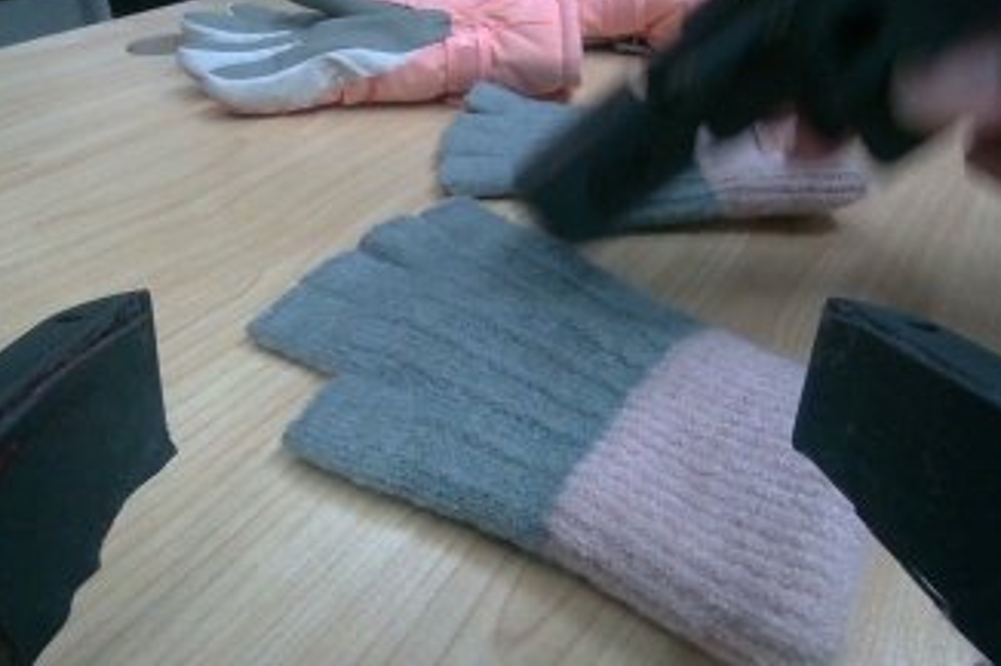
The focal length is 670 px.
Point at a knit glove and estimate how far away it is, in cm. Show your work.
Location: (532, 403)
Opposite edges: (299, 287), (862, 555)
Apparent size = √((862 − 299)² + (555 − 287)²) = 624 px
True size ≈ 15.3 cm
Distance from the camera = focal length × true size / apparent size = 670 × 15.3 / 624 = 16.4 cm
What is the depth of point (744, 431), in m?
0.14
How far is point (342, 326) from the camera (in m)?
0.19
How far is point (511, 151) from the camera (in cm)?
27.4
